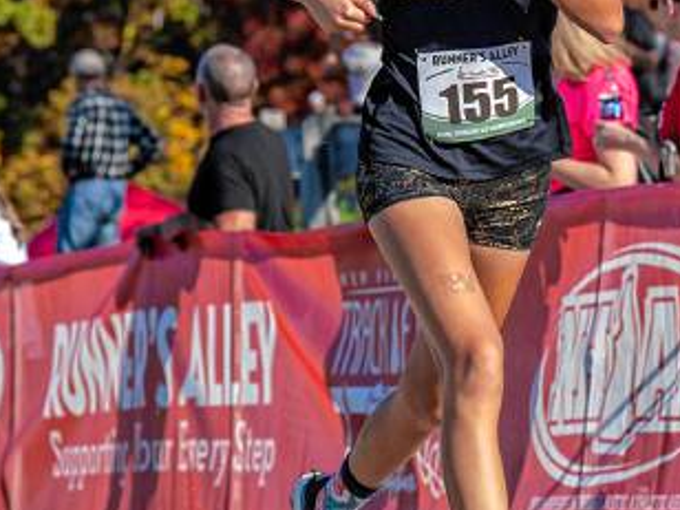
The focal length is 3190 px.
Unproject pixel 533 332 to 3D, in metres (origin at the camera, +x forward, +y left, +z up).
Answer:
(10.21, -0.62, -0.25)

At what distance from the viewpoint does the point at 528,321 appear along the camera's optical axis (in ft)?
33.6

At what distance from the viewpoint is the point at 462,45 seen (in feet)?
23.2

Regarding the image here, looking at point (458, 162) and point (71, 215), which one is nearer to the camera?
point (458, 162)

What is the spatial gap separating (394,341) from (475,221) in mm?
3680

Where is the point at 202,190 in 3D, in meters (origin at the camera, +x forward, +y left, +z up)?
(12.35, 0.53, 0.25)

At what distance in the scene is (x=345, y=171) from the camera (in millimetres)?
24852

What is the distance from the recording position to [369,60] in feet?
75.9

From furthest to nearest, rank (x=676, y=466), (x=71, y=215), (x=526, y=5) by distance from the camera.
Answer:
(x=71, y=215) → (x=676, y=466) → (x=526, y=5)

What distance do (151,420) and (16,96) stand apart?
4046 cm

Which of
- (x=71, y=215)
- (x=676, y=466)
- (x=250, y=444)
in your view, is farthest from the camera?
(x=71, y=215)

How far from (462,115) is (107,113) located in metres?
6.83

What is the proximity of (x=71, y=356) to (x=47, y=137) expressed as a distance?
38.2 m

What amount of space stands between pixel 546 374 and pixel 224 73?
2490 millimetres

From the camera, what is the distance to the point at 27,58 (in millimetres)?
52585

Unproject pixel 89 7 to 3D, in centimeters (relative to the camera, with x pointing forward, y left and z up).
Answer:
(5259, 412, 407)

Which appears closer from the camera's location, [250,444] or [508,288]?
[508,288]

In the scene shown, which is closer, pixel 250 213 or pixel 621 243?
pixel 621 243

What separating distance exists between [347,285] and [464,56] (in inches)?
166

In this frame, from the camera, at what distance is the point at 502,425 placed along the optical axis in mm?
10219

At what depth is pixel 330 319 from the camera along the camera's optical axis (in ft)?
37.2

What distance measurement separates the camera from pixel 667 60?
1301 centimetres

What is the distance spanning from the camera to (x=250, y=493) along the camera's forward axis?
38.6 ft
